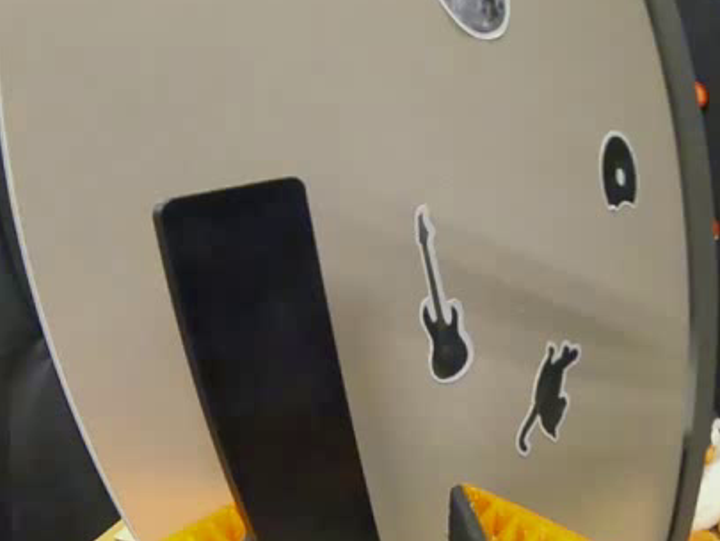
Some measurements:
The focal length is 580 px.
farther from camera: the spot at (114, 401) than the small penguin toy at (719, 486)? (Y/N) N
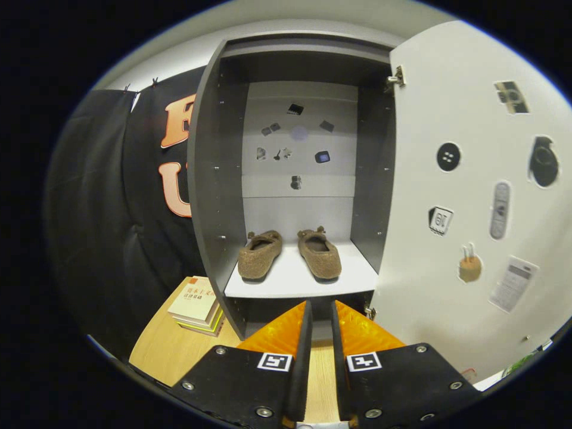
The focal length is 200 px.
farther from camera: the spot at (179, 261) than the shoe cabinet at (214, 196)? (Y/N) Y
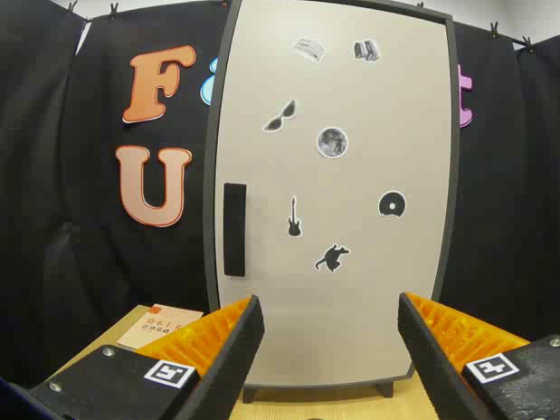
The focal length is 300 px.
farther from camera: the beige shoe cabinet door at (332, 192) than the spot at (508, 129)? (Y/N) N
